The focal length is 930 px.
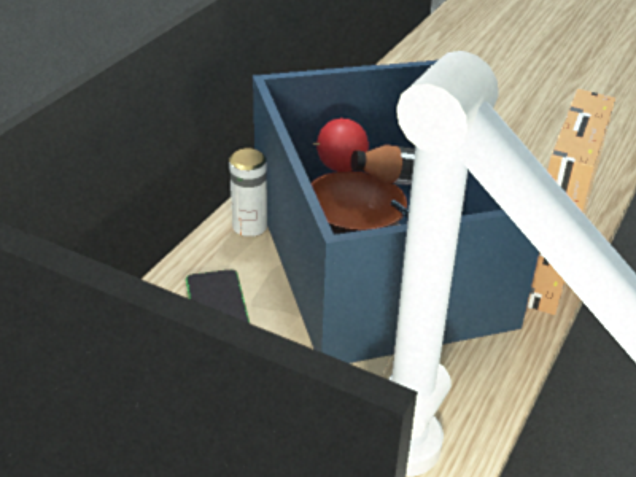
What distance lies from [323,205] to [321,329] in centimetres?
25.4

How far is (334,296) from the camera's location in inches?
46.39

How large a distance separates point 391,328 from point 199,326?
71.2 centimetres

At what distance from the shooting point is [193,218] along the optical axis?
6.492ft

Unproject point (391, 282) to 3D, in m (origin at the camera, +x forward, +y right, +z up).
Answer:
(1.190, 0.094, -0.056)

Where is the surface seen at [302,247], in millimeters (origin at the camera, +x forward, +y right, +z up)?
(1253, -19, -12)

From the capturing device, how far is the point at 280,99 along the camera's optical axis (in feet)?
4.71

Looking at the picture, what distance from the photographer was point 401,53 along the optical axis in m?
1.95

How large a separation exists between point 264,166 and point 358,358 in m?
0.33

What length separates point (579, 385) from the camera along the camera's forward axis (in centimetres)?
229.7

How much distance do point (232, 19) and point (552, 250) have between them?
46.60 inches

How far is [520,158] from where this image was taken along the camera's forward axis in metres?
0.81

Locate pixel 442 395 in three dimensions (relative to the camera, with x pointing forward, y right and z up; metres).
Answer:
(1.088, 0.146, -0.185)

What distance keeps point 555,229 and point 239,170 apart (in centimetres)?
66.7

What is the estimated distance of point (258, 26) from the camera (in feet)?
6.39

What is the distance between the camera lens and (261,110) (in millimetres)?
1390

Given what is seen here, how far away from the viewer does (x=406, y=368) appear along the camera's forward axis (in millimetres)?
1034
